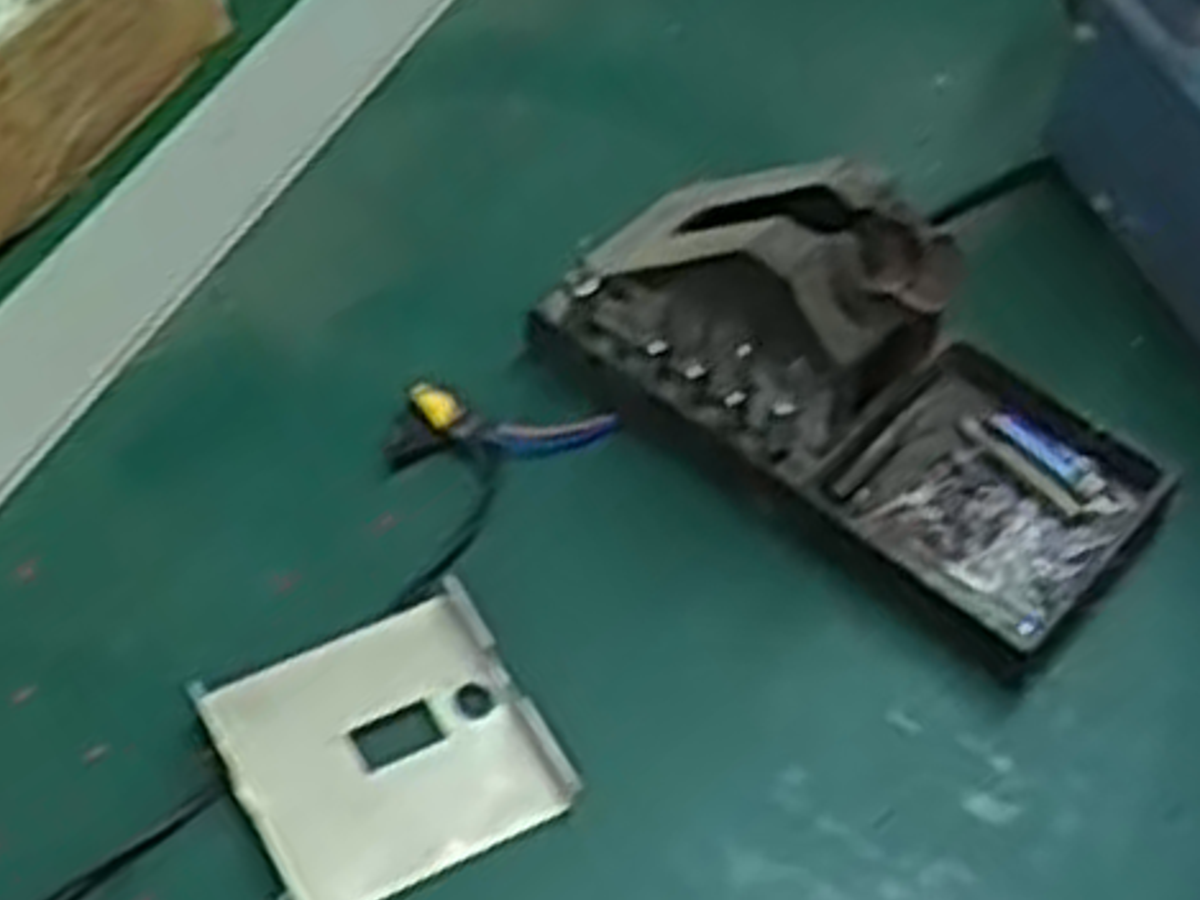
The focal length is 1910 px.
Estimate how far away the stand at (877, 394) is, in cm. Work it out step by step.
Edges: (639, 212), (1127, 563)
Actual size: about 15.3 cm
Apparent size = sqrt((1127 - 639)^2 + (563 - 212)^2) = 601 px
Depth = focal length * actual size / apparent size = 1910 * 15.3 / 601 = 48.6 cm
